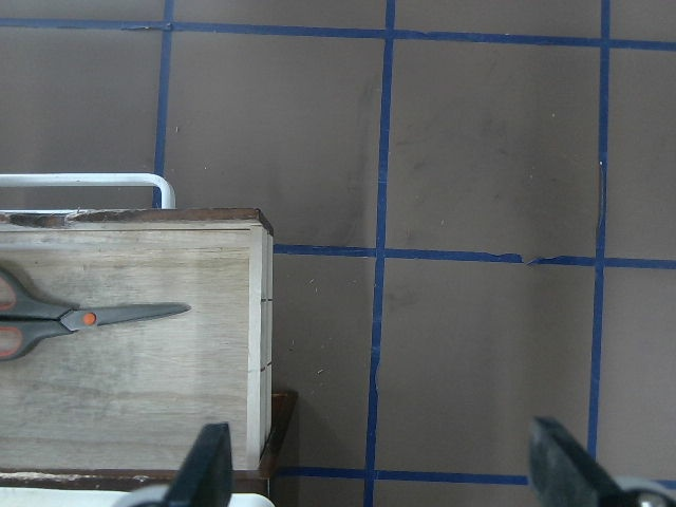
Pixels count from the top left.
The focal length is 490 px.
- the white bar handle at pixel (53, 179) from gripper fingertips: 36.0 centimeters
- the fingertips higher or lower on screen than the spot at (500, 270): lower
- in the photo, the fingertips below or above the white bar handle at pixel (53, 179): below
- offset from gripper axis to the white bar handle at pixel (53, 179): left: 24.7 centimeters, up: 9.4 centimeters
